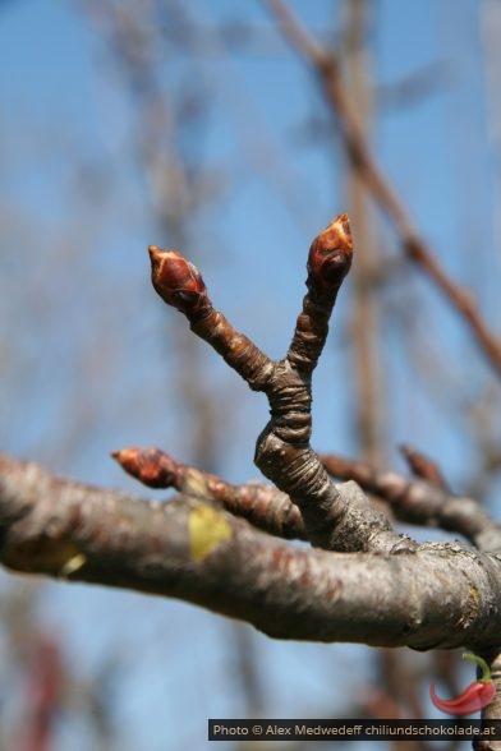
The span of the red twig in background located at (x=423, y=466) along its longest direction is 0.012 metres.
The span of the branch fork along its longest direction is 0.042 metres.
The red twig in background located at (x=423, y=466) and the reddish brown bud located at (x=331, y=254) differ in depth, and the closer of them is the reddish brown bud.
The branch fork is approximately 0.025 metres in width.
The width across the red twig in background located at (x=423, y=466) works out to 0.004 metres.
